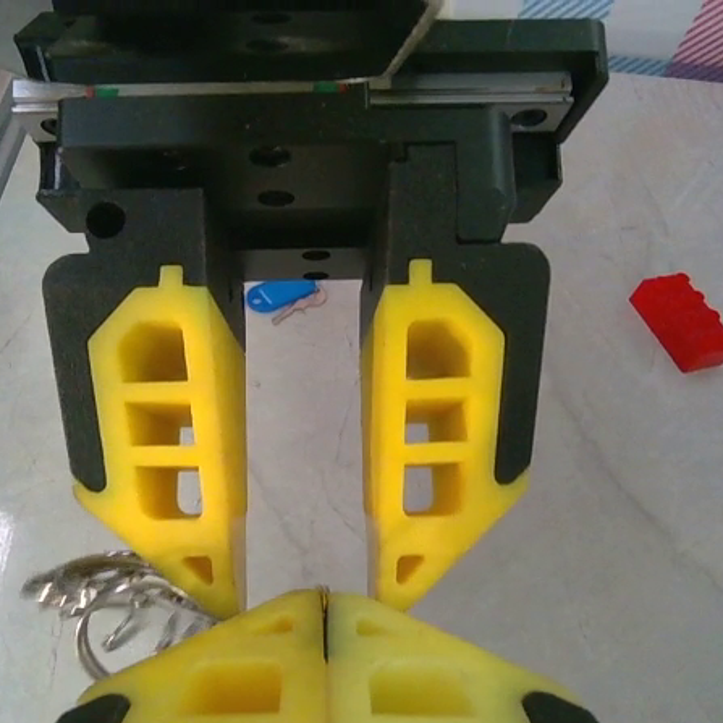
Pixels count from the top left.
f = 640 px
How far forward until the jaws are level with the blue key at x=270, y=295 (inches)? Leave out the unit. 12.1
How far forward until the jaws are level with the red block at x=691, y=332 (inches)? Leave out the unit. 11.7
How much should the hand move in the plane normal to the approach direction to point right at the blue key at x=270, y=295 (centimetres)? left 3.1 / down 4.8
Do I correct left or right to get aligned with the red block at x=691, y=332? right
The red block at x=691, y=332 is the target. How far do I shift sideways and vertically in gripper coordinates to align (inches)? right 9.0 / down 2.6
